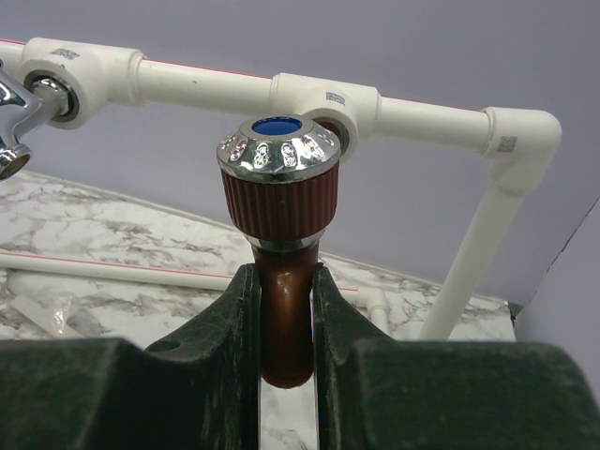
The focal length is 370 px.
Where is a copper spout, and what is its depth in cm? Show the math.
Pixel: (286, 272)
Edges: (286, 252), (295, 386)
Apparent size = √((295 − 286)² + (386 − 252)²) = 134 px
Physical size ≈ 4.7 cm
Distance from the camera = focal length × physical size ÷ apparent size = 370 × 4.7 ÷ 134 = 13.0 cm
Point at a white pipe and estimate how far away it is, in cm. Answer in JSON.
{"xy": [499, 206], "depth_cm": 25.9}
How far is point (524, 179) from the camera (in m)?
0.240
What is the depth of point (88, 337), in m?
0.498
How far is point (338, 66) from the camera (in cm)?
53.2
